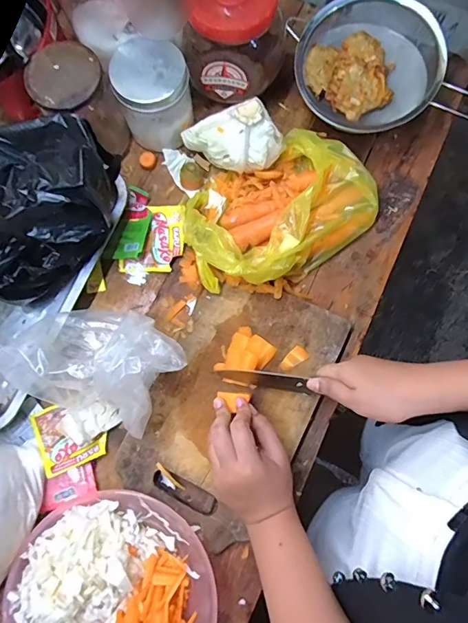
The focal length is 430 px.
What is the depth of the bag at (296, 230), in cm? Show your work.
Endpoints: (198, 273), (362, 162)
True size ≈ 24.4 cm
Size in pixels = sqrt((362 - 198)^2 + (273 - 162)^2) = 198 px
Distance = focal length * true size / size in pixels = 430 * 24.4 / 198 = 53.0 cm
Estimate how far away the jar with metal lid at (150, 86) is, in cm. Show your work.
Endpoints: (137, 35), (160, 152)
True size ≈ 14.8 cm
Size in pixels = sqrt((160 - 137)^2 + (152 - 35)^2) = 119 px
Distance = focal length * true size / size in pixels = 430 * 14.8 / 119 = 53.5 cm
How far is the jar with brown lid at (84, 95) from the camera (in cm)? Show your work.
Endpoints: (24, 69), (130, 135)
True size ≈ 15.2 cm
Size in pixels = sqrt((130 - 24)^2 + (135 - 69)^2) = 125 px
Distance = focal length * true size / size in pixels = 430 * 15.2 / 125 = 52.3 cm
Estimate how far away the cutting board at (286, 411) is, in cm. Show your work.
Endpoints: (335, 313), (208, 550)
True size ≈ 31.2 cm
Size in pixels = sqrt((335 - 208)^2 + (550 - 313)^2) = 269 px
Distance = focal length * true size / size in pixels = 430 * 31.2 / 269 = 49.9 cm
